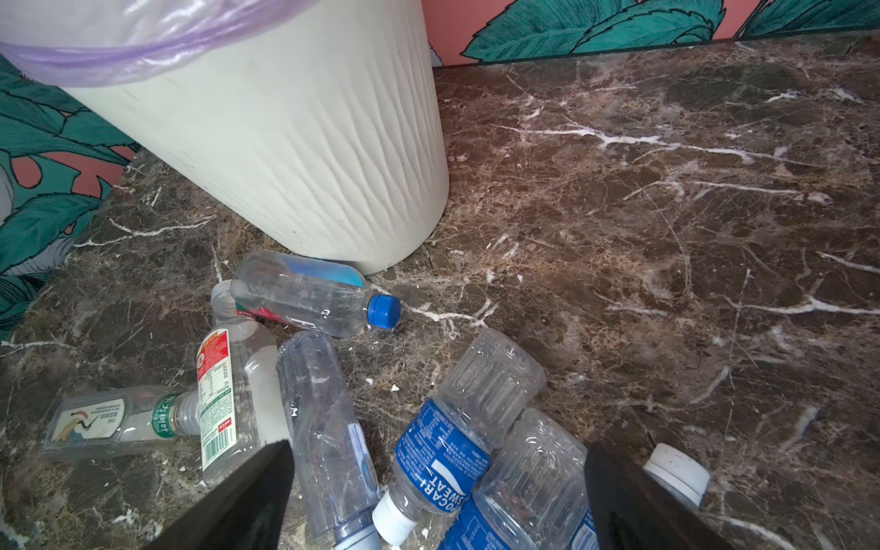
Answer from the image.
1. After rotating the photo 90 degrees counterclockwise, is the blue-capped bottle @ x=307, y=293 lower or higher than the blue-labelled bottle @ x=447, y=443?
lower
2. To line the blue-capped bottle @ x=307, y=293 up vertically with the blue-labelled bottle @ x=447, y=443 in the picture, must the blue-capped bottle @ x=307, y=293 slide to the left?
no
